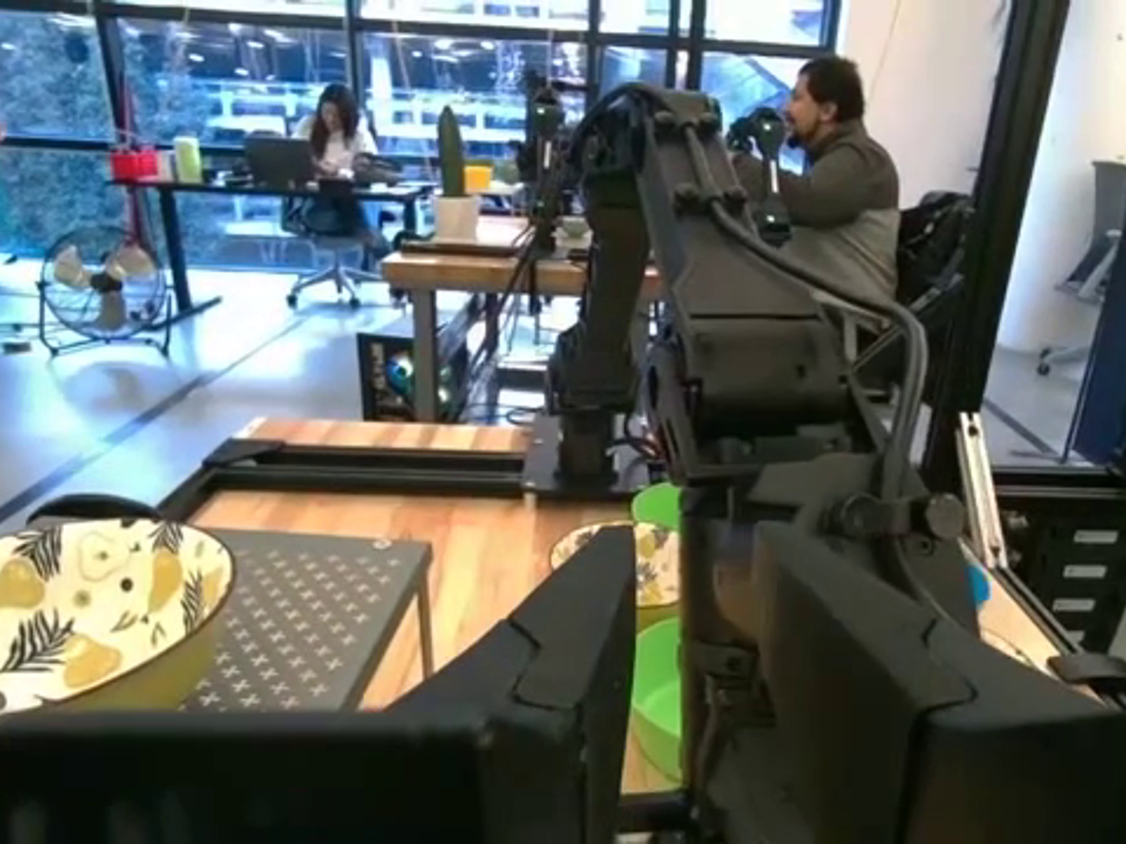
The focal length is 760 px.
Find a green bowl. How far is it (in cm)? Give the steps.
Pixel: (655, 676)
Edges: (656, 624), (656, 767)
Size in the image = 767 - 624 = 143 px
Real size ≈ 9.1 cm
Depth = focal length · real size / size in the image = 760 · 9.1 / 143 = 48.4 cm
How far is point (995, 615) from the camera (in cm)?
62.1
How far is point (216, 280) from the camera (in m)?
4.136
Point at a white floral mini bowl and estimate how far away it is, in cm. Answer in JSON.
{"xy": [59, 617], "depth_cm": 30.4}
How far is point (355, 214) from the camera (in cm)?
386.5
